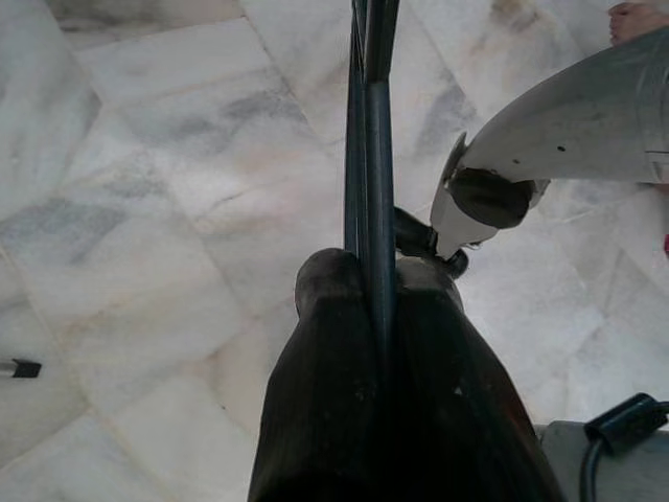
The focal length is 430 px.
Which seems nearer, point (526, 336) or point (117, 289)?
point (117, 289)

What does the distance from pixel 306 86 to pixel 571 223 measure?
23.91 inches

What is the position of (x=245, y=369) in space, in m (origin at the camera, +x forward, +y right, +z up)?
(0.705, -0.158, -0.192)

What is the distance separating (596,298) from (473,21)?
0.639 metres

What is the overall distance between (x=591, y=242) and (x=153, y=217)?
859 mm

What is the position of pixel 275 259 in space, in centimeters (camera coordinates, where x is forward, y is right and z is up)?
(74.5, -11.3, -1.0)

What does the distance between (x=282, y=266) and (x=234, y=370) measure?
19.2 cm

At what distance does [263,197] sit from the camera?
0.760 m

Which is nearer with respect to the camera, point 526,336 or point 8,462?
point 8,462

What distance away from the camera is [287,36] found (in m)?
0.824

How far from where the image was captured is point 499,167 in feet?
1.231

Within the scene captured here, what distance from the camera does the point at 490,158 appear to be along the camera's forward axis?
0.377 metres

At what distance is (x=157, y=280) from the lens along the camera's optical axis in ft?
2.316

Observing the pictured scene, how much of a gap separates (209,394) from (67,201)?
403 mm

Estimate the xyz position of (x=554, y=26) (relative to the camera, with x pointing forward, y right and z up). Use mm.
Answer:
(948, 484, 515)

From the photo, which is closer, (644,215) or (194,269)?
(194,269)

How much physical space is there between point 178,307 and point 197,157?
0.878 ft

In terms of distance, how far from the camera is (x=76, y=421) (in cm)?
65.0

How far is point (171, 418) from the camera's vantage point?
673mm

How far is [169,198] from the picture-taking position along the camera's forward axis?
734 millimetres

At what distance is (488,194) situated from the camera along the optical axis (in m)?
0.397
